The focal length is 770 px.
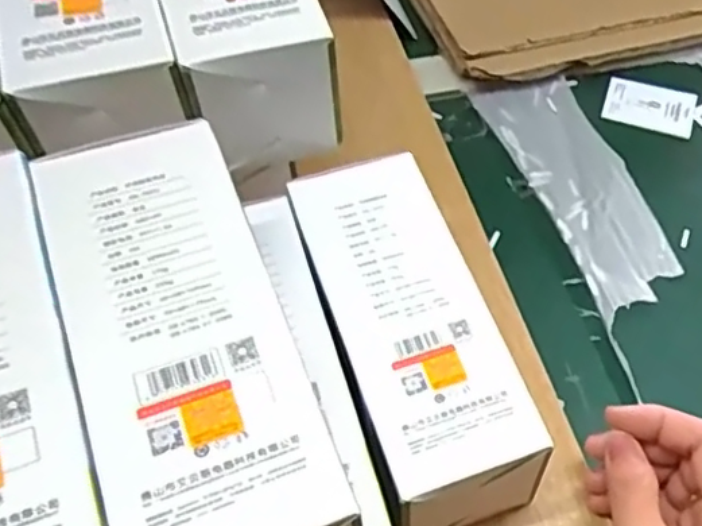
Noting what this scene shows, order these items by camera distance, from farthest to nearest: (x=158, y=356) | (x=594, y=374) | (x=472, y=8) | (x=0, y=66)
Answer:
(x=472, y=8) > (x=594, y=374) > (x=0, y=66) > (x=158, y=356)

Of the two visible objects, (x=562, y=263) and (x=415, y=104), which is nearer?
(x=562, y=263)

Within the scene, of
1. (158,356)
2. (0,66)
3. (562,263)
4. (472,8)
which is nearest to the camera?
(158,356)

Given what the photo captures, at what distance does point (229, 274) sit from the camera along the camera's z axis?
11.22 inches

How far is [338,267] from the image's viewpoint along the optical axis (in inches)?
14.72

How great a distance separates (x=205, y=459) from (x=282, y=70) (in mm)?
195

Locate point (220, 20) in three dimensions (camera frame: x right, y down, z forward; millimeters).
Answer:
(-57, -109, 374)

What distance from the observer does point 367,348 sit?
13.64 inches

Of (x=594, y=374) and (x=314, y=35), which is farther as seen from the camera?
(x=594, y=374)

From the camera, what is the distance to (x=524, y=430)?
0.316 meters

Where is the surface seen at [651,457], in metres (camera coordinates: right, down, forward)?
(0.144, 0.093, 0.345)

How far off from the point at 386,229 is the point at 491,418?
11.5 centimetres

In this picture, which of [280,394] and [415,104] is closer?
[280,394]

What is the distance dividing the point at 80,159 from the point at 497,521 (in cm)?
24.5

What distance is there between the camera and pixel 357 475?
317 mm

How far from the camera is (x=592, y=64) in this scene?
0.570m

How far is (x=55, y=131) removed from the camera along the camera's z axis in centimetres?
37.8

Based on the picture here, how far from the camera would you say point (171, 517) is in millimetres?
233

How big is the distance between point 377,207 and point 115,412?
182mm

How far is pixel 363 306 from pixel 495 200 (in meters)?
0.179

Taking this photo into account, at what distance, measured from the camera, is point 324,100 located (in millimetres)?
392

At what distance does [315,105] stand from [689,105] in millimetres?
314

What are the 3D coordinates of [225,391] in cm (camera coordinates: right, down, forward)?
(-3.9, 4.2, 25.6)
